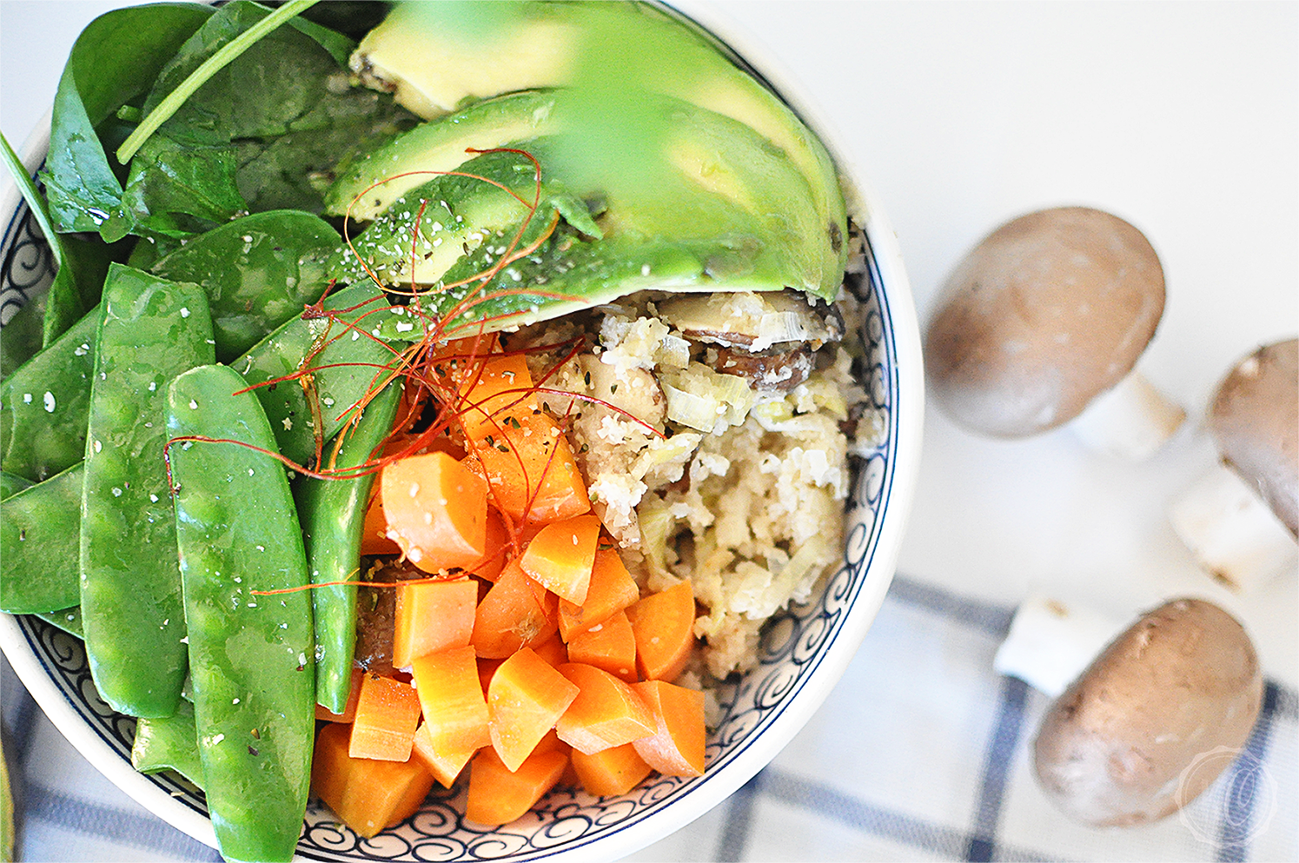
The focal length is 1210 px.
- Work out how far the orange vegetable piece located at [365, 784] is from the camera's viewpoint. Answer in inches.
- about 8.3in
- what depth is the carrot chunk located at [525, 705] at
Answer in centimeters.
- about 20.4cm
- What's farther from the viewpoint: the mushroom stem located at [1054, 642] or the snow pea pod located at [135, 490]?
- the mushroom stem
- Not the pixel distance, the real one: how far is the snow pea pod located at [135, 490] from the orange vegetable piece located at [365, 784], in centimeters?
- about 6.4cm
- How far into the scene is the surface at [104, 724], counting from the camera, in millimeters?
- about 207mm
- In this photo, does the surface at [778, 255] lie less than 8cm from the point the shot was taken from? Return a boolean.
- false
